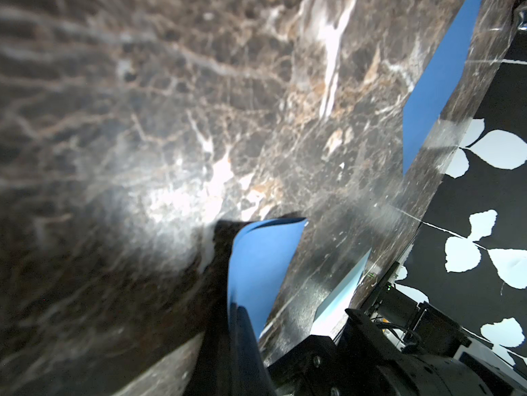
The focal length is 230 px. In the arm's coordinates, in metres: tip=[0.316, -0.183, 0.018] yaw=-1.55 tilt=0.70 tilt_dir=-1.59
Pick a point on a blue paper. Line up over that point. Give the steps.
Blue paper: pixel (266, 241)
Going straight down, the gripper lands at: (224, 306)
Offset right in the image: about 0.021 m
Offset up in the image: about 0.024 m
Image right, in the arm's axes = (cos(yaw), sin(yaw)) = (cos(-1.55), sin(-1.55)) = (0.021, -1.000)
Image up, in the arm's axes = (-sin(yaw), cos(yaw)) = (1.000, 0.021)
Move = offset right * image right + offset up * image up = 0.021 * (0.021, -1.000) + 0.024 * (1.000, 0.021) = (0.024, -0.020) m
Goal = tip + move = (0.316, -0.183) + (0.024, -0.020) = (0.340, -0.203) m
Length of the move = sqrt(0.024^2 + (-0.020)^2) = 0.031 m
Lined up before moving (within 0.02 m)? 0.031 >= 0.02, so no
